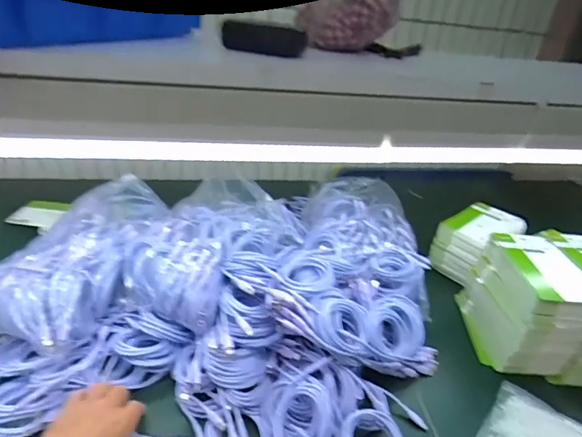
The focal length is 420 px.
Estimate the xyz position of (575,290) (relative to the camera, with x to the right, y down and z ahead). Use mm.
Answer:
(426, 107, 632)

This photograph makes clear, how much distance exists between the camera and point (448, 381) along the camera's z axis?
24.61 inches

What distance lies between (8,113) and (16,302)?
311 mm

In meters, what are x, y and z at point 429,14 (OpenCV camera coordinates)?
(0.536, -0.790, 1.639)

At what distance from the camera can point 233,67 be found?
0.45m

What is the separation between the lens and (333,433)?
0.51 m

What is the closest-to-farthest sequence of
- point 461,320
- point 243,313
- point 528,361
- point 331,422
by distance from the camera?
point 331,422, point 243,313, point 528,361, point 461,320

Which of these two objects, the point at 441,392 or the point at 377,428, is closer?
the point at 377,428

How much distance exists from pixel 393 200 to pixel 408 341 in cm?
40.1

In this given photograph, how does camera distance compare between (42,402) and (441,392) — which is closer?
(42,402)

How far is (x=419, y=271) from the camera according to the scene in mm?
720

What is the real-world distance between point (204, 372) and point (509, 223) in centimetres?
70.3

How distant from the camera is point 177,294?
1.927 ft

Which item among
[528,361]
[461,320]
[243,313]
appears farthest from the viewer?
[461,320]

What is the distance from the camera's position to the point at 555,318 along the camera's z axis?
59.6cm

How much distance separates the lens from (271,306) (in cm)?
55.5

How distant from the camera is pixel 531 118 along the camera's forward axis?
419 millimetres

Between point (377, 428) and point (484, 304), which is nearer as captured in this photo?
point (377, 428)

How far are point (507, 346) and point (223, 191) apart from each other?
59.0 cm

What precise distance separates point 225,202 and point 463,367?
0.54 metres

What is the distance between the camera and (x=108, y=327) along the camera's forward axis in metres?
0.60

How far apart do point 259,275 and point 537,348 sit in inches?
17.04

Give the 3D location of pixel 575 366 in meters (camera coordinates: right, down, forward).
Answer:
(0.431, 0.223, 0.639)
